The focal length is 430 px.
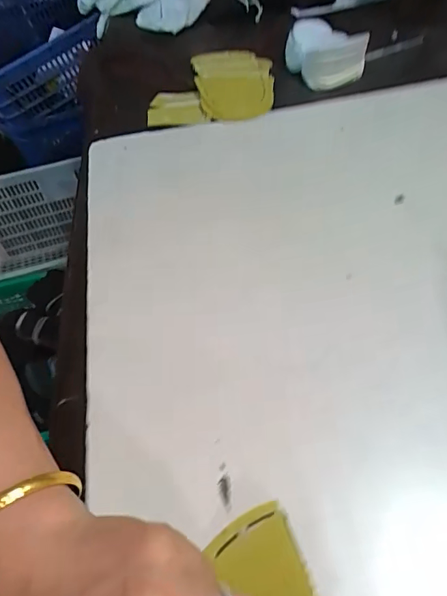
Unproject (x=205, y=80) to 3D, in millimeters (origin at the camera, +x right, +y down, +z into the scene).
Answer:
(-25, -305, 608)

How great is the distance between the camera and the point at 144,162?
0.530 m

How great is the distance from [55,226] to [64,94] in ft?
1.578

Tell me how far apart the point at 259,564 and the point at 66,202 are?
137.9cm

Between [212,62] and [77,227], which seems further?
[77,227]

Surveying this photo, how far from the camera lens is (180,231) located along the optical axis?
19.56 inches

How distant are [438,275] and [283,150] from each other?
0.245m

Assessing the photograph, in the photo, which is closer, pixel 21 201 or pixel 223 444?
pixel 223 444

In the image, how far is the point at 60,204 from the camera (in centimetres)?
141.6

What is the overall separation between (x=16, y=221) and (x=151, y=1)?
0.868 metres

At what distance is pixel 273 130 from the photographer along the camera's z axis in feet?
1.759

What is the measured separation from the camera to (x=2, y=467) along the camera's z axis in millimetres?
224

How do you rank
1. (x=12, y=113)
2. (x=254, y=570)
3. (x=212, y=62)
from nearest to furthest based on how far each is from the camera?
(x=254, y=570) < (x=212, y=62) < (x=12, y=113)

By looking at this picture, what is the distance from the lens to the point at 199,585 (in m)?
0.186

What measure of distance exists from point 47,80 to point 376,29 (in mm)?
1165

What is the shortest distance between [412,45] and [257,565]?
736 millimetres

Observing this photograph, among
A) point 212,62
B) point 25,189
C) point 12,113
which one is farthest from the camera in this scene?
point 12,113

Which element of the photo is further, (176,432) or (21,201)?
(21,201)

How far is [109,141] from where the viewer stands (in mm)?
531

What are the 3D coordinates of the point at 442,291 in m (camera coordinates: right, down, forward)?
(0.183, -0.006, 0.357)

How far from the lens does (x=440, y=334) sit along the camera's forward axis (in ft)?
1.090

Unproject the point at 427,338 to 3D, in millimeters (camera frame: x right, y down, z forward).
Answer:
(160, 31, 334)

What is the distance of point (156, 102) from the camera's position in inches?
23.14
